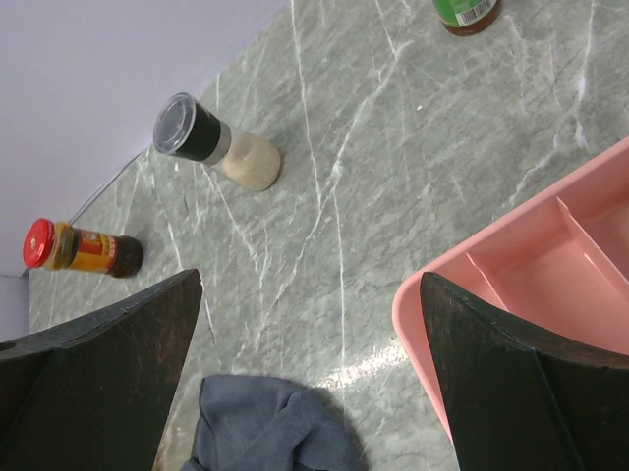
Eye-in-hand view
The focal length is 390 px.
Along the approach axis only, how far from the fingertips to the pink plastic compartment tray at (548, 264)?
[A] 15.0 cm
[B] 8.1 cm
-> B
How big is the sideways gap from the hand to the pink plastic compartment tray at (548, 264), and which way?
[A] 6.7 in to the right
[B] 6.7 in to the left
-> A
